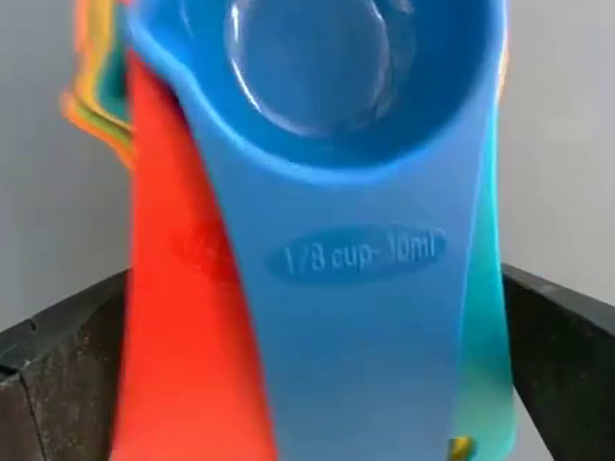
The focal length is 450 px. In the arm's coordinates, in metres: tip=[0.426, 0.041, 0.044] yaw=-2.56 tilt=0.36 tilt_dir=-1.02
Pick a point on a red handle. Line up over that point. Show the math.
Red handle: pixel (165, 364)
Where the gripper would land: (331, 290)
Offset right in the picture ~ -0.034 m
Offset up in the picture ~ -0.009 m
Picture right, in the arm's axes = (cos(yaw), sin(yaw)) = (cos(-2.56), sin(-2.56)) = (-0.836, -0.549)
Picture up, in the arm's axes = (-sin(yaw), cos(yaw)) = (0.549, -0.836)
Move = offset right * picture right + offset up * picture up = -0.034 * (-0.836, -0.549) + (-0.009) * (0.549, -0.836) = (0.023, 0.026) m
Target = tip + move = (0.426, 0.041) + (0.023, 0.026) = (0.449, 0.067) m
Distance to move = sqrt(0.023**2 + 0.026**2) = 0.035 m
Lined up before the move (within 0.02 m)? 0.035 >= 0.02, so no
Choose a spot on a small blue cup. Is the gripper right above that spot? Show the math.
Small blue cup: pixel (310, 39)
Where the gripper would land: (331, 290)
Offset right in the picture ~ -0.007 m
Offset up in the picture ~ 0.050 m
Picture right, in the arm's axes = (cos(yaw), sin(yaw)) = (cos(-2.56), sin(-2.56)) = (-0.836, -0.549)
Picture up, in the arm's axes = (-sin(yaw), cos(yaw)) = (0.549, -0.836)
Move = offset right * picture right + offset up * picture up = -0.007 * (-0.836, -0.549) + 0.050 * (0.549, -0.836) = (0.033, -0.038) m
Target = tip + move = (0.426, 0.041) + (0.033, -0.038) = (0.459, 0.003) m
Distance to move = sqrt(0.033**2 + (-0.038)**2) = 0.050 m
Lined up (within 0.02 m)? 0.050 >= 0.02, so no
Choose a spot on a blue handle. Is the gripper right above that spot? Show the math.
Blue handle: pixel (359, 262)
Where the gripper would land: (331, 290)
Offset right in the picture ~ 0.001 m
Offset up in the picture ~ 0.010 m
Picture right, in the arm's axes = (cos(yaw), sin(yaw)) = (cos(-2.56), sin(-2.56)) = (-0.836, -0.549)
Picture up, in the arm's axes = (-sin(yaw), cos(yaw)) = (0.549, -0.836)
Move = offset right * picture right + offset up * picture up = 0.001 * (-0.836, -0.549) + 0.010 * (0.549, -0.836) = (0.005, -0.009) m
Target = tip + move = (0.426, 0.041) + (0.005, -0.009) = (0.431, 0.032) m
Distance to move = sqrt(0.005**2 + (-0.009)**2) = 0.010 m
Lined up (within 0.02 m)? 0.010 < 0.02, so yes
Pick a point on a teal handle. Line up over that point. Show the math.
Teal handle: pixel (491, 377)
Where the gripper would land: (331, 290)
Offset right in the picture ~ 0.030 m
Offset up in the picture ~ -0.014 m
Picture right, in the arm's axes = (cos(yaw), sin(yaw)) = (cos(-2.56), sin(-2.56)) = (-0.836, -0.549)
Picture up, in the arm's axes = (-sin(yaw), cos(yaw)) = (0.549, -0.836)
Move = offset right * picture right + offset up * picture up = 0.030 * (-0.836, -0.549) + (-0.014) * (0.549, -0.836) = (-0.033, -0.005) m
Target = tip + move = (0.426, 0.041) + (-0.033, -0.005) = (0.393, 0.036) m
Distance to move = sqrt((-0.033)**2 + (-0.005)**2) = 0.033 m
Lined up before the move (within 0.02 m)? 0.033 >= 0.02, so no
